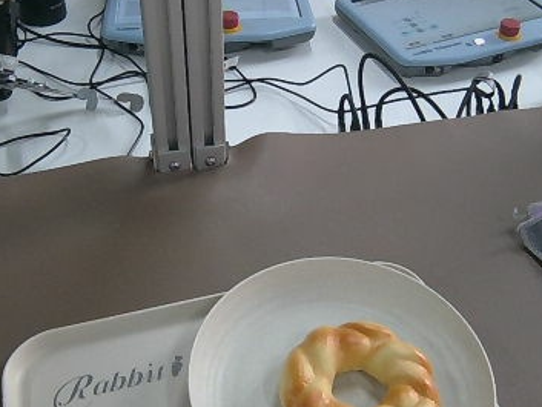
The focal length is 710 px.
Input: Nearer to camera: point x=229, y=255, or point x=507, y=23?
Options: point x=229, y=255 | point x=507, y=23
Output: point x=229, y=255
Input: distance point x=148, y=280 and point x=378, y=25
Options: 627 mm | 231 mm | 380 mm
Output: 627 mm
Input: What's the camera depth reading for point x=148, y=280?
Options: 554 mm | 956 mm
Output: 554 mm
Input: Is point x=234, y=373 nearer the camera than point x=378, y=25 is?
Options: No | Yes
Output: Yes
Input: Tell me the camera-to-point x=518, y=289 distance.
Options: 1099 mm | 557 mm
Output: 557 mm
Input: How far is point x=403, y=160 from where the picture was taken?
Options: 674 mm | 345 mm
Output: 674 mm
